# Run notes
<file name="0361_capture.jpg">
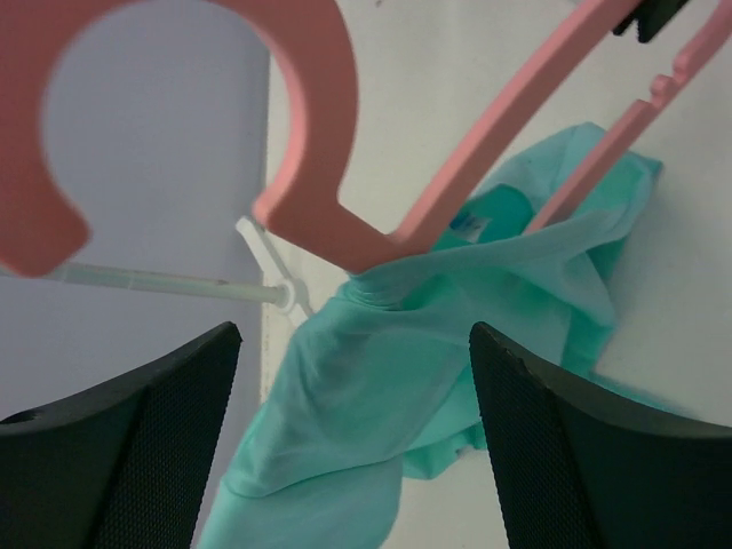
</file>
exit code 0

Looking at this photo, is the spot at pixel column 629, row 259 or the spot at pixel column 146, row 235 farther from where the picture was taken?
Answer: The spot at pixel column 146, row 235, I'd say.
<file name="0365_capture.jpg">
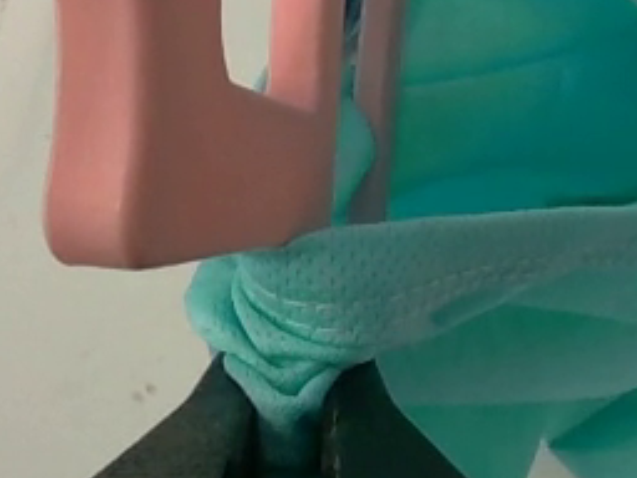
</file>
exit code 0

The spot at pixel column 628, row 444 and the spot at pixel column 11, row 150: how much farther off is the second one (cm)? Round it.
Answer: Depth difference is 25 cm.
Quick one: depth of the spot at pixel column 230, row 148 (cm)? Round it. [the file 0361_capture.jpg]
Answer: Its depth is about 79 cm.
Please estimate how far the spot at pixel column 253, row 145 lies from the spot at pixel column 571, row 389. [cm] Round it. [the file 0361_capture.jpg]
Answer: Around 82 cm, point to point.
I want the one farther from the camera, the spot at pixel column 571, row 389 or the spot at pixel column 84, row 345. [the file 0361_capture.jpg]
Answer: My answer is the spot at pixel column 84, row 345.
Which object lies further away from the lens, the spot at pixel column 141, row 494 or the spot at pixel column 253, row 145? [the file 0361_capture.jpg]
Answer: I think the spot at pixel column 253, row 145.
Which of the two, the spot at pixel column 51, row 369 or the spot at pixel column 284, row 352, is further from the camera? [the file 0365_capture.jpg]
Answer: The spot at pixel column 51, row 369 lies farther out.
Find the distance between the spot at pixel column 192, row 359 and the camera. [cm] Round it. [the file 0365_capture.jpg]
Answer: Roughly 56 cm from the viewpoint.
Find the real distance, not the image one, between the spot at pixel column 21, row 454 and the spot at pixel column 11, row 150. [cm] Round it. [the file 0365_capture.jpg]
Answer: Best guess: 20 cm.
